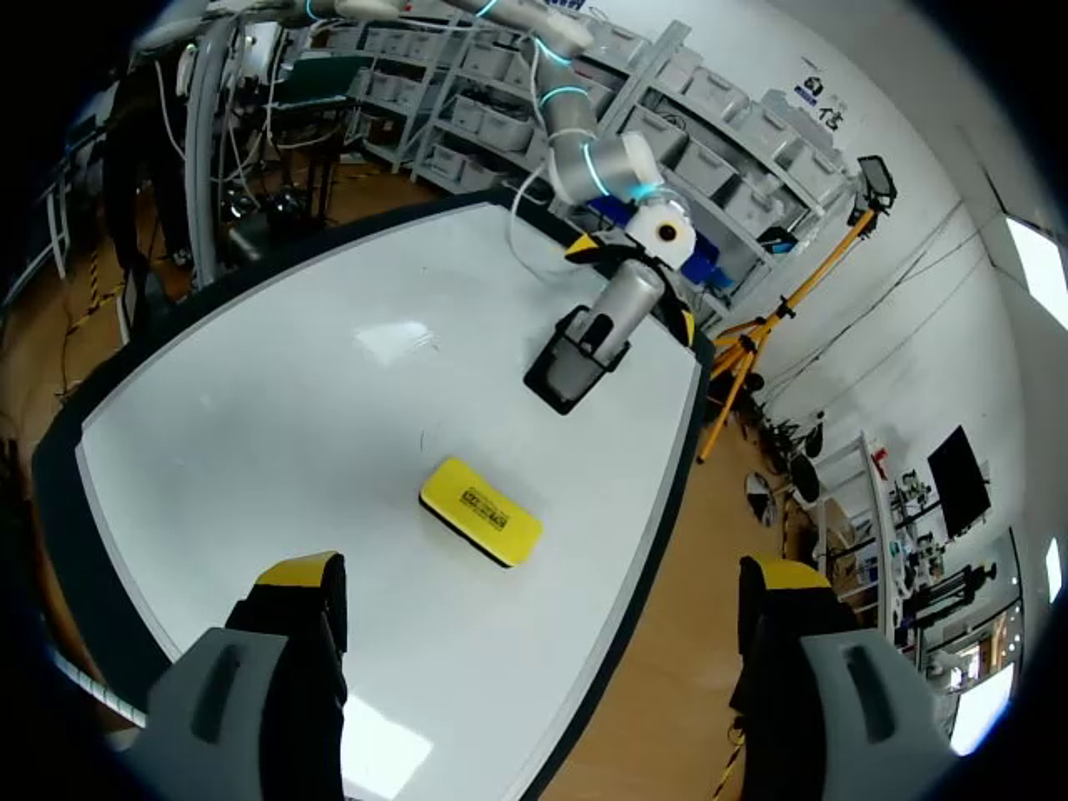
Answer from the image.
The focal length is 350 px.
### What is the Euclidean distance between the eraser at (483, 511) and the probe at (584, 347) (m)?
0.200

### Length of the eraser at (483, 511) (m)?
0.111

